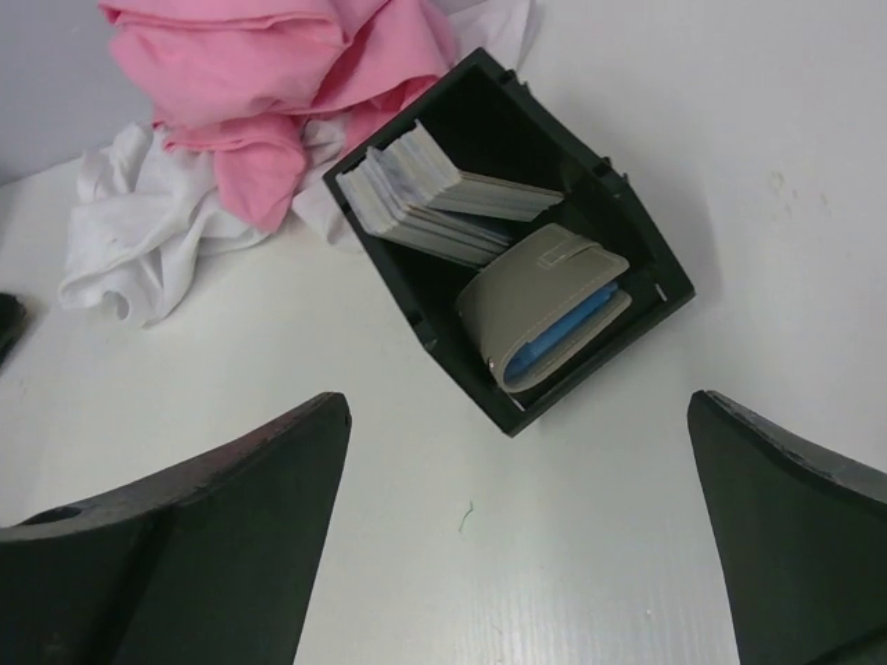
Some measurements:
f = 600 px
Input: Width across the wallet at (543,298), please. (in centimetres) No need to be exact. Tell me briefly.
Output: The physical width of the wallet at (543,298) comes out to 8 centimetres.
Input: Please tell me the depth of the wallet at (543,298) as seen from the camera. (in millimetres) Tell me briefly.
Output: Relative to the camera, the wallet at (543,298) sits at a depth of 290 millimetres.
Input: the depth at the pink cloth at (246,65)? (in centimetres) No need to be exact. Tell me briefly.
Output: The camera is separated from the pink cloth at (246,65) by 37 centimetres.
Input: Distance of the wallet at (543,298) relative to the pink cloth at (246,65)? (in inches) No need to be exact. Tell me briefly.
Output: From the pink cloth at (246,65) to the wallet at (543,298) it is 10 inches.
